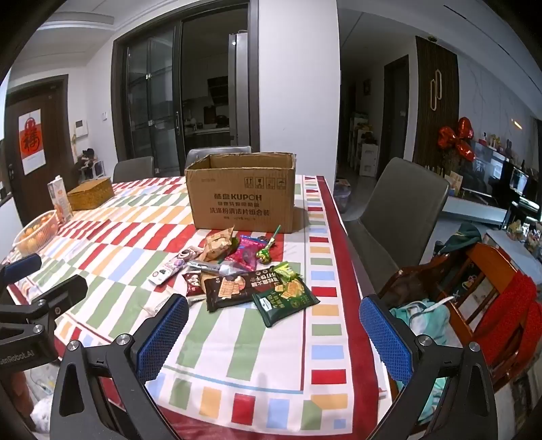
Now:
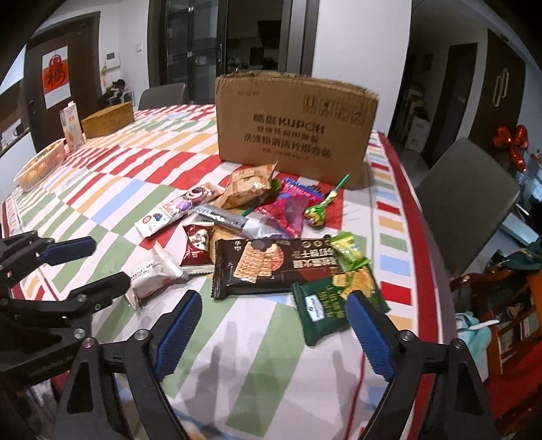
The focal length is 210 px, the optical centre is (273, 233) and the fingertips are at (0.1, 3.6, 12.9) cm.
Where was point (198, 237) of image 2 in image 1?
[193, 279]
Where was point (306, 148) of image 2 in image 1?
[252, 211]
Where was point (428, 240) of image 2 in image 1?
[352, 254]
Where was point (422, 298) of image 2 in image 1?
[345, 291]
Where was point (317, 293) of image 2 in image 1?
[266, 296]
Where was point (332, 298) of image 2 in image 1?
[276, 298]
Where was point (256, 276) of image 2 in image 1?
[231, 294]
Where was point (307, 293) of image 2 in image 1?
[260, 297]
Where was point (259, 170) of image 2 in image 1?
[223, 233]
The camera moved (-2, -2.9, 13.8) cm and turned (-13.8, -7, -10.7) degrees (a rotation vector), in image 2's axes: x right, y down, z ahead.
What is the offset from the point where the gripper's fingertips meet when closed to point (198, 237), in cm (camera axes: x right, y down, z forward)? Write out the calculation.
Match in image 1: (193, 279)
Lens distortion: too large to triangulate
Estimated depth ≈ 19.8 cm
Right of the camera ≈ -7.5 cm
Down from the camera ≈ 0.4 cm
Offset = (right, down, depth) - fingertips = (-7.5, 0.4, 19.8) - (0.1, 3.6, 12.9) = (-7.6, -3.2, 6.9) cm
Between the fingers? no
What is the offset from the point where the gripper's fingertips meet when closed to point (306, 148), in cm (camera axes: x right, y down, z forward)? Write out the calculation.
Match in image 1: (252, 211)
Lens distortion: too large to triangulate
Estimated depth ≈ 27.9 cm
Right of the camera ≈ 4.6 cm
Down from the camera ≈ -12.1 cm
Offset = (right, down, depth) - fingertips = (4.6, -12.1, 27.9) - (0.1, 3.6, 12.9) = (4.5, -15.7, 15.0) cm
Between the fingers? no
